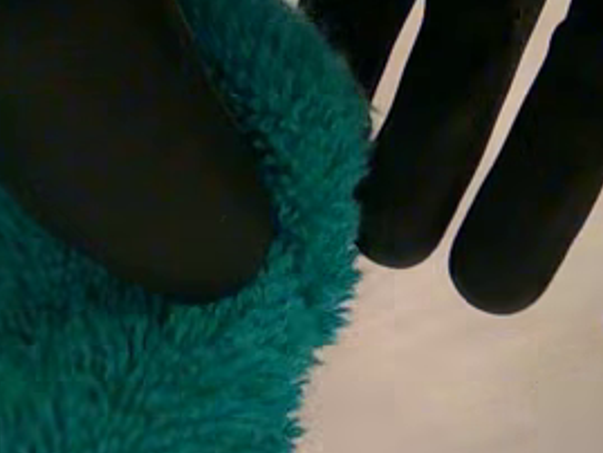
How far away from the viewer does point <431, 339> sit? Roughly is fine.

About 22 inches.

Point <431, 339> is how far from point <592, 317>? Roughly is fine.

About 4 inches.

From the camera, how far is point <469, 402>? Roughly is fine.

About 21 inches.

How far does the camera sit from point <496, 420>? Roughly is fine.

About 21 inches.

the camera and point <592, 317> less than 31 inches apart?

Yes.

